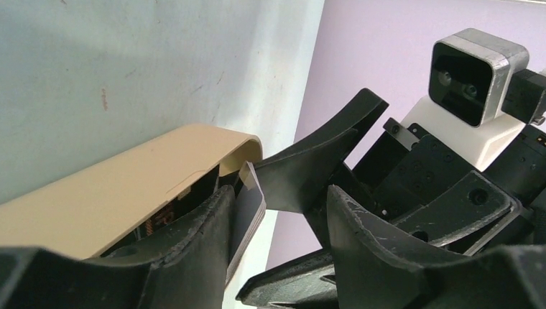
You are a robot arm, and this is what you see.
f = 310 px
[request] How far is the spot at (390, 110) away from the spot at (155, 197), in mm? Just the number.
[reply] 546
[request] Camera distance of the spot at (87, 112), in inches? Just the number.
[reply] 4.6
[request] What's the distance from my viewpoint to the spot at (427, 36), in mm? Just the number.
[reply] 536
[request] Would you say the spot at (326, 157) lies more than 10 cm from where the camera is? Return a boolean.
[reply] True
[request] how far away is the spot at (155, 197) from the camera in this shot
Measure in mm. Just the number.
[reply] 95
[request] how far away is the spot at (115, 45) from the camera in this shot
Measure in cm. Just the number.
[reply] 12.1
